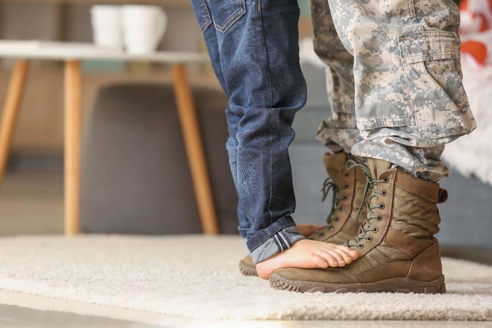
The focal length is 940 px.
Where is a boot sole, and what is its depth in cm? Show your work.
Location: (361, 286)
Edges: (270, 285), (444, 286)
Span in pixels = √((444 - 270)² + (286 - 285)²) = 174 px
Actual span ≈ 27.1 cm
Depth = focal length × actual span / span in pixels = 940 × 27.1 / 174 = 146.4 cm
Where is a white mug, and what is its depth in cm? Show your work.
Location: (143, 28)
Edges: (138, 53), (146, 5)
Span in pixels = √((146 - 138)² + (53 - 5)²) = 49 px
Actual span ≈ 12.1 cm
Depth = focal length × actual span / span in pixels = 940 × 12.1 / 49 = 232.1 cm
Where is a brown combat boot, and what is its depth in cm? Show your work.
Location: (384, 241)
Edges: (292, 290), (445, 191)
Span in pixels = √((445 - 292)² + (290 - 191)²) = 182 px
Actual span ≈ 28.6 cm
Depth = focal length × actual span / span in pixels = 940 × 28.6 / 182 = 147.7 cm
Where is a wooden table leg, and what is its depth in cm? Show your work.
Location: (71, 146)
Edges: (71, 234), (73, 60)
Span in pixels = √((73 - 71)² + (234 - 60)²) = 174 px
Actual span ≈ 41.6 cm
Depth = focal length × actual span / span in pixels = 940 × 41.6 / 174 = 224.7 cm
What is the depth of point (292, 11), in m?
1.51
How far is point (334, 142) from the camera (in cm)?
170.2
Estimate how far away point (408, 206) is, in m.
1.46
